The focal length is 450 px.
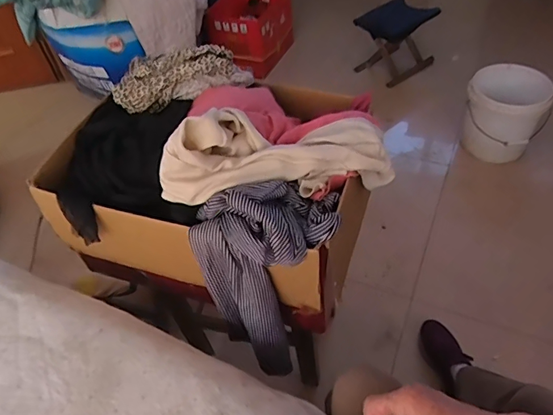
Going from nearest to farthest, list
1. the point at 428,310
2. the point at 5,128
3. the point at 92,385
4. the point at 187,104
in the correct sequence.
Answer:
1. the point at 92,385
2. the point at 187,104
3. the point at 428,310
4. the point at 5,128

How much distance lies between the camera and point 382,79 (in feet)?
6.41

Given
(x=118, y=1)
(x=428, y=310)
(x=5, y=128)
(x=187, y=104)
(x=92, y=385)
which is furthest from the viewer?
(x=5, y=128)

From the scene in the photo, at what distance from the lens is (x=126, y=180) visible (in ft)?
2.16

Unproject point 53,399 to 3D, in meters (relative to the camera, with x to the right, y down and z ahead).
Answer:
(-0.271, 0.232, 0.545)

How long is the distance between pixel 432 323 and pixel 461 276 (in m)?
0.23

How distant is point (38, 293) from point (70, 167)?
7.73 inches

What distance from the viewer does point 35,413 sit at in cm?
53.4

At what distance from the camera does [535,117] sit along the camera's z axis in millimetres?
1399

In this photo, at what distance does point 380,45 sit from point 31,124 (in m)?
1.58

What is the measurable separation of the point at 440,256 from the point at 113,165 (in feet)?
3.31

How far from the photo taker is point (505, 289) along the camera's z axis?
4.105 ft

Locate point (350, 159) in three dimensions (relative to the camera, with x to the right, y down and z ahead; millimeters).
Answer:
(102, -66, 622)

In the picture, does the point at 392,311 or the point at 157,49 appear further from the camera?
the point at 157,49

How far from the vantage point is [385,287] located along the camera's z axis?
128.5cm

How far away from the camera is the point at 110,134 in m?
0.72

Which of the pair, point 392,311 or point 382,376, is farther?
point 392,311

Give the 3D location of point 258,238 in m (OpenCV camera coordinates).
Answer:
(-0.022, 0.038, 0.546)

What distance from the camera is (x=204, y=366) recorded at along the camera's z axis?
0.59 meters

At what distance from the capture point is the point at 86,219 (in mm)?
645

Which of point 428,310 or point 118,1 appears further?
point 118,1

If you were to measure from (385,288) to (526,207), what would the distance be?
59.4 centimetres

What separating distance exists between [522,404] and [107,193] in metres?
0.69
